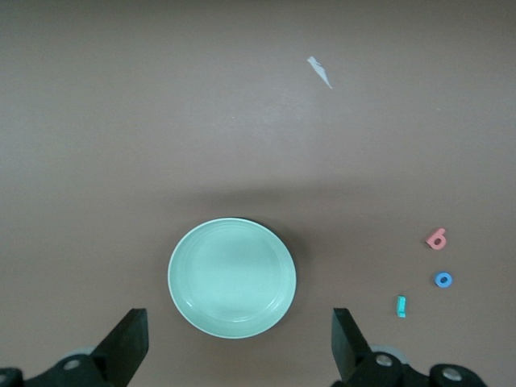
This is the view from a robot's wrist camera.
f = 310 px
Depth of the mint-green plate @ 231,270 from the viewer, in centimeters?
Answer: roughly 49.9 centimeters
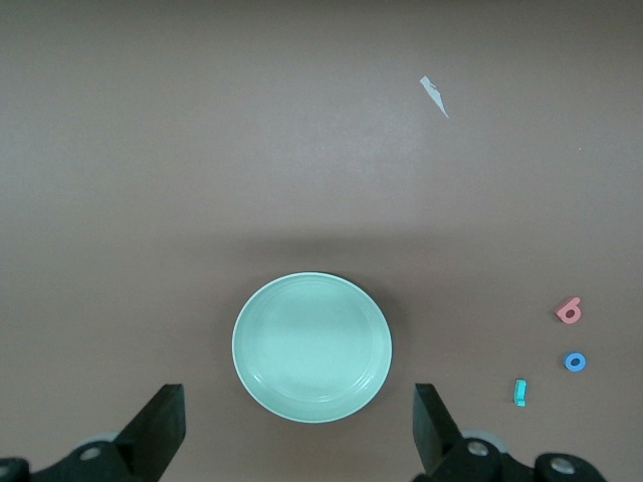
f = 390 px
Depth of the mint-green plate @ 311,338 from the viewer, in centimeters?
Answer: roughly 49.9 centimeters
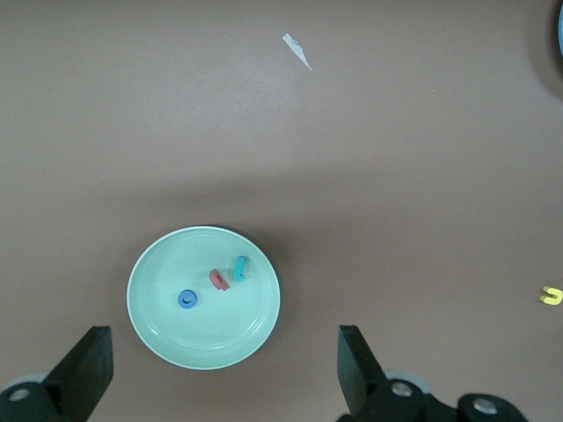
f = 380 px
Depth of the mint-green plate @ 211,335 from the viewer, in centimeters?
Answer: roughly 52.1 centimeters
